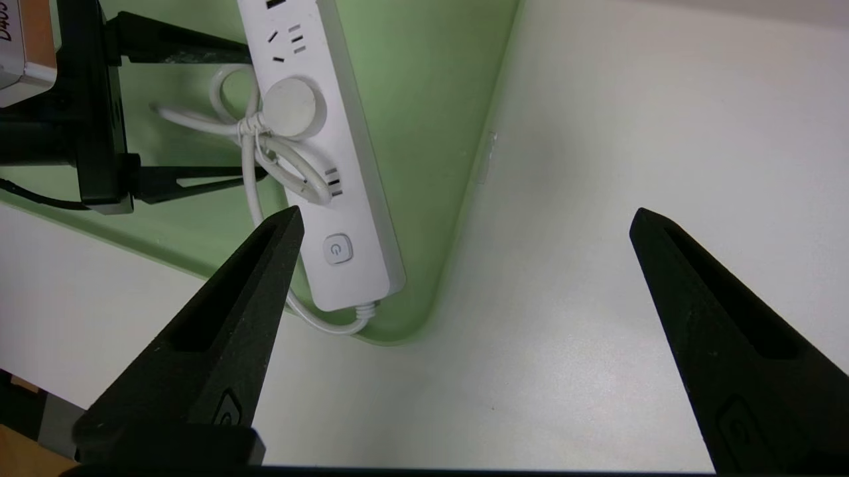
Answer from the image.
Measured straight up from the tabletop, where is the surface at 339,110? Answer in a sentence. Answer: Its height is 3.2 centimetres.
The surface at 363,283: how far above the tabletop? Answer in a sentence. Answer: It's 3.1 centimetres up.
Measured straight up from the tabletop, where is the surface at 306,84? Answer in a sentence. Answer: It's 4.3 centimetres up.
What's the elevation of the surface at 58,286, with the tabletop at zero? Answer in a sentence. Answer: Its height is 0.0 centimetres.
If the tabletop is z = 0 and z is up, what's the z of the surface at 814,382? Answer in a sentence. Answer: It's 17.8 centimetres up.
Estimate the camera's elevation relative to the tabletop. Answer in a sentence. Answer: The camera is at 25.4 centimetres.
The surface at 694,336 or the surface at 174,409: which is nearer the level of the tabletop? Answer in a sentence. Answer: It's the surface at 694,336.
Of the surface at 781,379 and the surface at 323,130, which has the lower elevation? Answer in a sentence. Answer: It's the surface at 323,130.
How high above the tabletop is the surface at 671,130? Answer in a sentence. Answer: It's 0.0 centimetres up.
